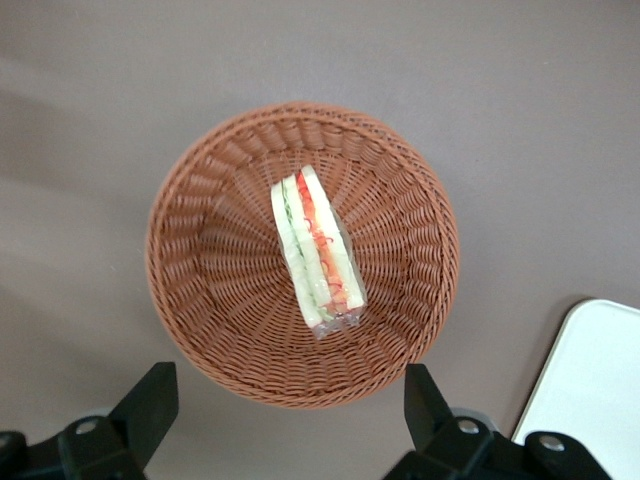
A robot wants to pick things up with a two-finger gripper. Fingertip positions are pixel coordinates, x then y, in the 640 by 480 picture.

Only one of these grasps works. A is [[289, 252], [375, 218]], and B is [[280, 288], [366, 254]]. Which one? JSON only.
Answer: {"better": "B", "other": "slips"}

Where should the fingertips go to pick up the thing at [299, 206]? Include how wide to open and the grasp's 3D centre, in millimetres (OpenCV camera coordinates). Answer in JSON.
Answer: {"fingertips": [[285, 289], [357, 243]], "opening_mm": 70, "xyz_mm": [-1, 17, 315]}

